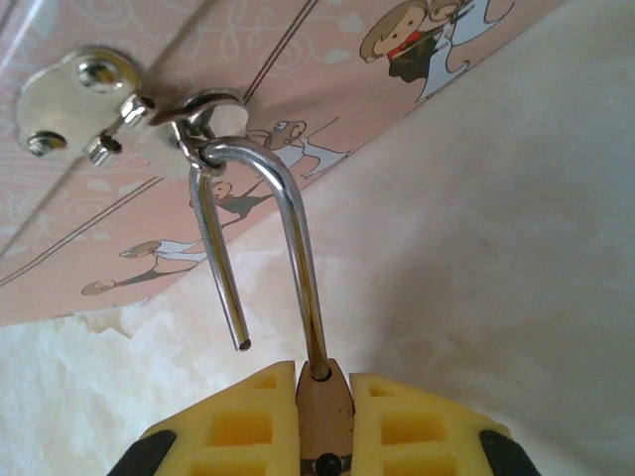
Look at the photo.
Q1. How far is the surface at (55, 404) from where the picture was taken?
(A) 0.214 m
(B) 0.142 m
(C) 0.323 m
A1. (A)

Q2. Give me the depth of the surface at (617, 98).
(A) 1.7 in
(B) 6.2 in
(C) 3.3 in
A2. (C)

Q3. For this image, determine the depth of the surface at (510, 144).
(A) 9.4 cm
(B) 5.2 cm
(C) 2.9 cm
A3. (A)

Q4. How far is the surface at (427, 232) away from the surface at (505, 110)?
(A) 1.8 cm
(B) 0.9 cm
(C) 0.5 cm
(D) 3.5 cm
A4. (D)

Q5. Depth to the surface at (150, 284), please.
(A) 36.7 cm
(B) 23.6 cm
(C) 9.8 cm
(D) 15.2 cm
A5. (D)

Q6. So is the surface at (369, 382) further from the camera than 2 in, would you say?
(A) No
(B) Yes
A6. (B)

